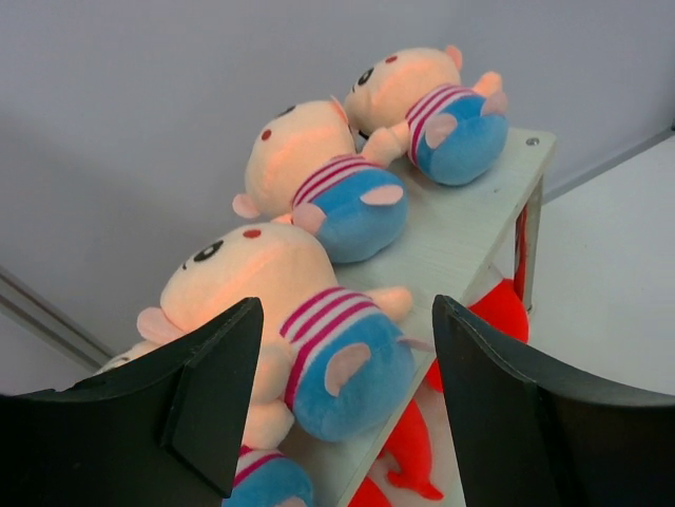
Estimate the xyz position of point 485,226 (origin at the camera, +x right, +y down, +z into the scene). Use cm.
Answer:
(12.0, -2.3, 34.7)

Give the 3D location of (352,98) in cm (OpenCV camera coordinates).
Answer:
(1.0, -15.4, 40.9)

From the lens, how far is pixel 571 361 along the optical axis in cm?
59.2

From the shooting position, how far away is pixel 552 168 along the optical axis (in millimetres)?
798

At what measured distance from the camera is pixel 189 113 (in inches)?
19.19

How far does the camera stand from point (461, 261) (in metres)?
0.329

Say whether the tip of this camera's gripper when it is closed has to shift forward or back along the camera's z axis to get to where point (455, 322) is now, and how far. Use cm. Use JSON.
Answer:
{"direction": "back", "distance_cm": 3.3}

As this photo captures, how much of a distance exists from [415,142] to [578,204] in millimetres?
575

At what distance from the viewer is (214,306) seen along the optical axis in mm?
238

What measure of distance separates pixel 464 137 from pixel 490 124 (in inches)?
1.08

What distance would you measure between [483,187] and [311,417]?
26.7cm

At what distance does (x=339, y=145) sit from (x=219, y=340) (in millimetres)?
270

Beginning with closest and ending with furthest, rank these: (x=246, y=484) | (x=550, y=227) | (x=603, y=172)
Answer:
(x=246, y=484), (x=550, y=227), (x=603, y=172)

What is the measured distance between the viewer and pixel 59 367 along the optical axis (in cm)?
56.1

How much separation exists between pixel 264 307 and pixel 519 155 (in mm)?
295

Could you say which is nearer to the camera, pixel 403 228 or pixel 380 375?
pixel 380 375

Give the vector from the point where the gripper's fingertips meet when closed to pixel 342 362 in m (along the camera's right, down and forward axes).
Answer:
(-0.001, 0.034, 0.053)

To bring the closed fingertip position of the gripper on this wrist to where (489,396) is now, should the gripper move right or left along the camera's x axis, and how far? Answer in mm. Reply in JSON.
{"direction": "right", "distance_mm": 31}

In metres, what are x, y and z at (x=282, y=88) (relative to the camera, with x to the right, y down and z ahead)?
(-0.076, -0.207, 0.512)

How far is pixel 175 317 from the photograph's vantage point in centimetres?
24.0

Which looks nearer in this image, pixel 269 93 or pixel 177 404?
pixel 177 404

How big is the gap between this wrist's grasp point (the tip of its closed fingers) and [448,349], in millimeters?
41

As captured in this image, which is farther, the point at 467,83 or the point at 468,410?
the point at 467,83

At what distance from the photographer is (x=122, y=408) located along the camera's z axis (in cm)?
5.9

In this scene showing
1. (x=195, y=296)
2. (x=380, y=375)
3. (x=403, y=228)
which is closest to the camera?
(x=380, y=375)

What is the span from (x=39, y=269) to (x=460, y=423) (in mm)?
592

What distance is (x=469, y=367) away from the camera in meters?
0.103
